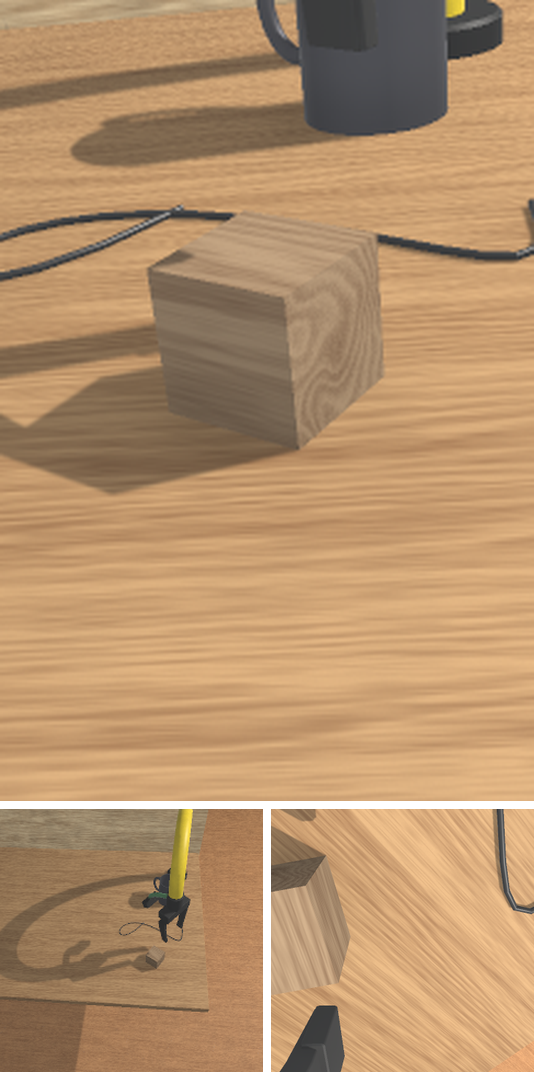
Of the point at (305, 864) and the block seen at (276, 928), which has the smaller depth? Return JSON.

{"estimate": "block seen at (276, 928)"}

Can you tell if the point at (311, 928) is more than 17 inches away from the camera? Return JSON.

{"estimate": false}

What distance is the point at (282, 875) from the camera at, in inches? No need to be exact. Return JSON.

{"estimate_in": 7}

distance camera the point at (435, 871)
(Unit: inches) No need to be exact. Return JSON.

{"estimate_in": 8}

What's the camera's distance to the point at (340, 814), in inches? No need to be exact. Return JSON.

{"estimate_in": 8}

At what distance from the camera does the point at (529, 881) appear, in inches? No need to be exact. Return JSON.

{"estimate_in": 9}

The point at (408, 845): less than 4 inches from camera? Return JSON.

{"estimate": false}

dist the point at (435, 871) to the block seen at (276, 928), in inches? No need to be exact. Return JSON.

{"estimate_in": 4}

